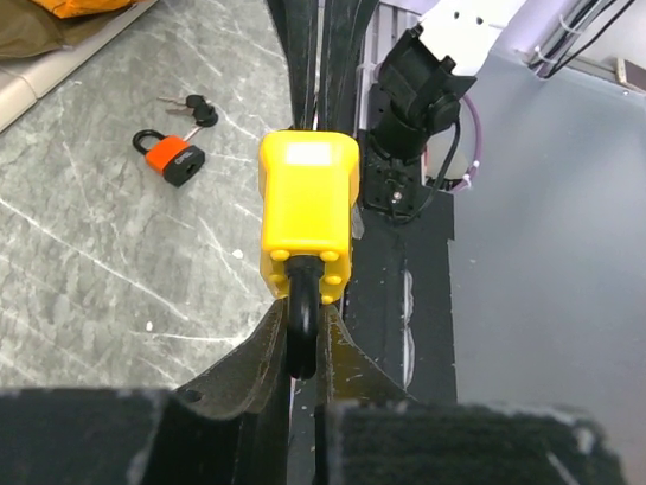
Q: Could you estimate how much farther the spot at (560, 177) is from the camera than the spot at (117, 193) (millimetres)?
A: About 180 millimeters
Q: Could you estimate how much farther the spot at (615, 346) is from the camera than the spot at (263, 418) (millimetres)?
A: About 455 millimeters
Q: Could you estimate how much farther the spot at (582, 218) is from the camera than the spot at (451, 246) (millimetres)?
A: About 82 millimeters
